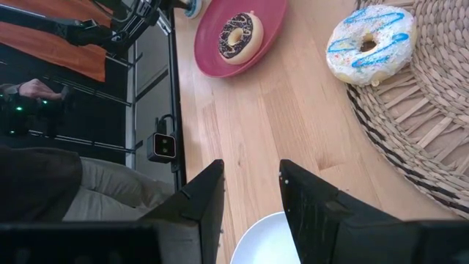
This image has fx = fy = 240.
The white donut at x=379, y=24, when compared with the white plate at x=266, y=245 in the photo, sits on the right.
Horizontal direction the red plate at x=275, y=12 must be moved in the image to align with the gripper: left.
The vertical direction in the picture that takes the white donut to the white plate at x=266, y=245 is down.
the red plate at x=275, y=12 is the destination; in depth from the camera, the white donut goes farther
